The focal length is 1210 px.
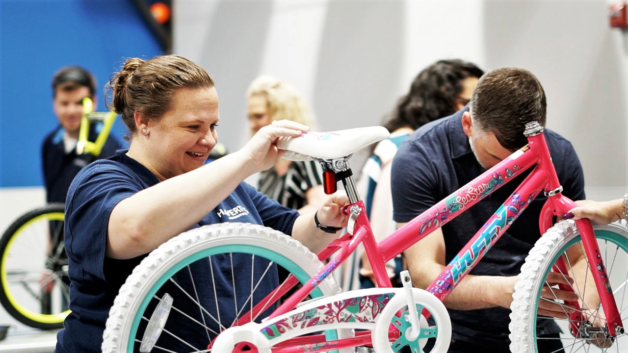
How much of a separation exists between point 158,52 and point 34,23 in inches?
51.0

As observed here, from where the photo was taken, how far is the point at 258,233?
6.79 feet

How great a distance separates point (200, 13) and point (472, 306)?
6.34 m

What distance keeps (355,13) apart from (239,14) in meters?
1.17

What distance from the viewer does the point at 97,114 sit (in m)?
5.78

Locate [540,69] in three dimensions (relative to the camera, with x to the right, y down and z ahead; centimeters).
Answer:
(110, -52, 592)

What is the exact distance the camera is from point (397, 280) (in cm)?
400

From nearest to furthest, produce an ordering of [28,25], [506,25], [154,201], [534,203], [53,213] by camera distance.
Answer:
[154,201], [534,203], [53,213], [506,25], [28,25]

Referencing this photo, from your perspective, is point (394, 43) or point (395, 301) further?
point (394, 43)

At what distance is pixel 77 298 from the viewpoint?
2158 mm

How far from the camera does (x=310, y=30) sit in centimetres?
775

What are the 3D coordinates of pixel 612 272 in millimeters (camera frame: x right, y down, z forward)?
(766, 246, 3113)

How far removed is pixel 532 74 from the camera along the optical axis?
254 cm

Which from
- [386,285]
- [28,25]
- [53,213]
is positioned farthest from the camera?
[28,25]

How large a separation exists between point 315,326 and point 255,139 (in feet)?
1.09

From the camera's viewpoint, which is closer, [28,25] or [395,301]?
[395,301]

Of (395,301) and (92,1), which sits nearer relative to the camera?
(395,301)

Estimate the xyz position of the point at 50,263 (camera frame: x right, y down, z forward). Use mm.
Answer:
(-1179, 389, 5426)

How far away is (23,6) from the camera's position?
26.1ft

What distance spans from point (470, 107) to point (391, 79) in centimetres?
445

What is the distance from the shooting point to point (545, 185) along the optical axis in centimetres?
255

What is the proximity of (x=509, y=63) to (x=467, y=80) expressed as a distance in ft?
6.35

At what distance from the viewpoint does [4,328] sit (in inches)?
128
